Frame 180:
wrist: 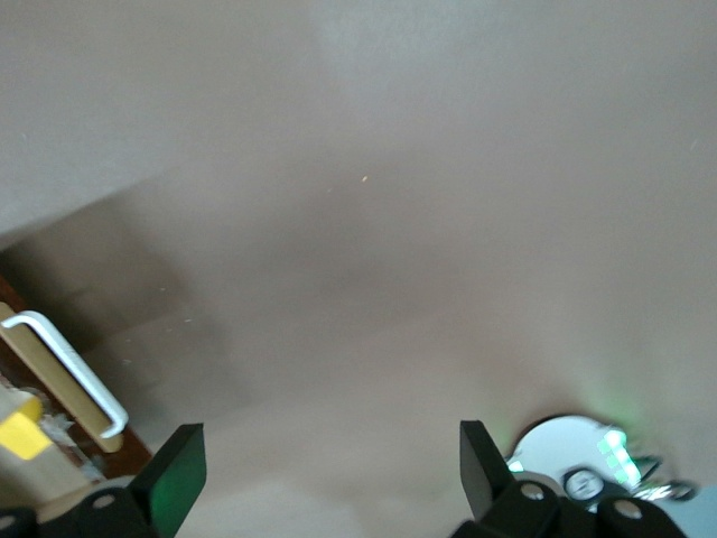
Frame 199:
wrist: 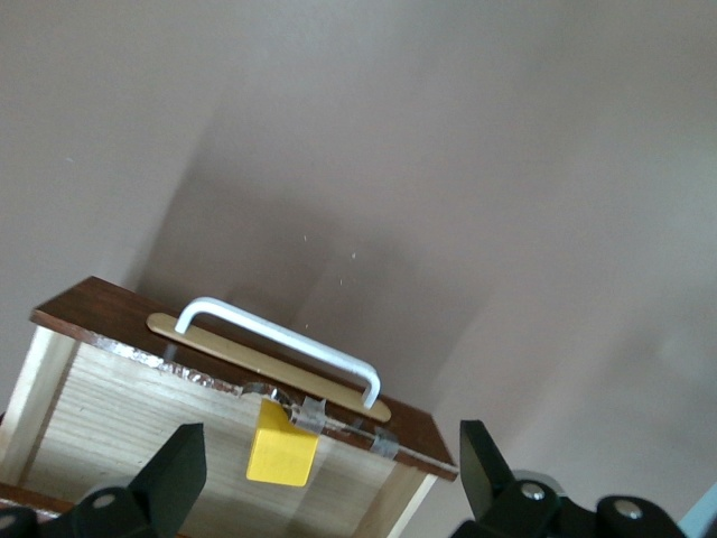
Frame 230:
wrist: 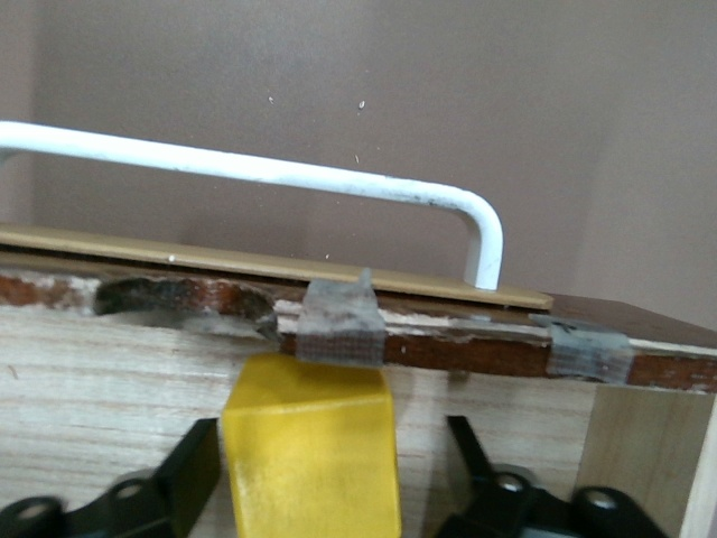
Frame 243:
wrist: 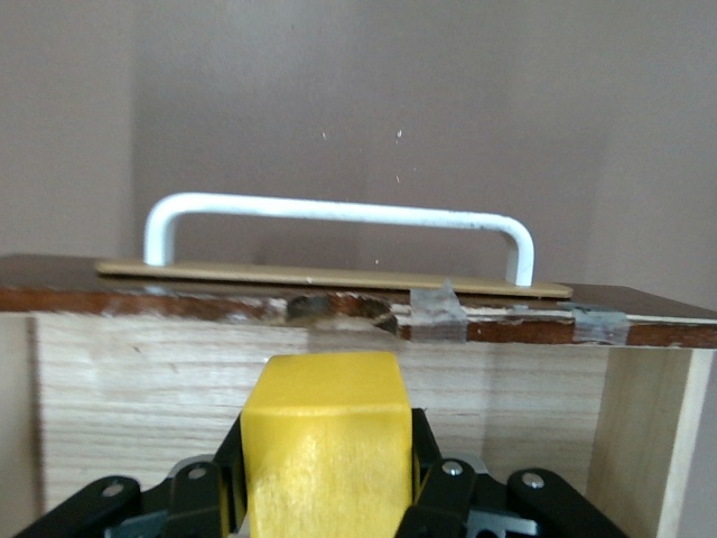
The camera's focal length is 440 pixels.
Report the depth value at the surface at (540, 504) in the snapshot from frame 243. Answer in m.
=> about 0.097 metres
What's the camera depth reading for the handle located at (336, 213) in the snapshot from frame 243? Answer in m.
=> about 0.178 metres
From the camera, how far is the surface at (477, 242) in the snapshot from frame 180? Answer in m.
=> about 0.556 metres
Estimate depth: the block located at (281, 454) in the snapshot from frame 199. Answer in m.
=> about 0.334 metres
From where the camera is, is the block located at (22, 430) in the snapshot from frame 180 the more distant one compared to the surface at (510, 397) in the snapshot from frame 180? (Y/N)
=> N
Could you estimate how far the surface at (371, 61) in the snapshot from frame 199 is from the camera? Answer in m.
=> about 0.409 metres
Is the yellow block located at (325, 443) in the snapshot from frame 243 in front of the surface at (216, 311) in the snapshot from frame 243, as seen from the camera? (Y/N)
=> Y
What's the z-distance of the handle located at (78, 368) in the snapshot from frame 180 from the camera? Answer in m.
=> about 0.460 metres
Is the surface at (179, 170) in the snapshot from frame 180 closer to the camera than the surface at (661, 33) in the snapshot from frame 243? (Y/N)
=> N
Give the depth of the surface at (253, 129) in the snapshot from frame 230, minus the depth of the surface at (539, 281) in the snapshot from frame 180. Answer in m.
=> -0.313 metres
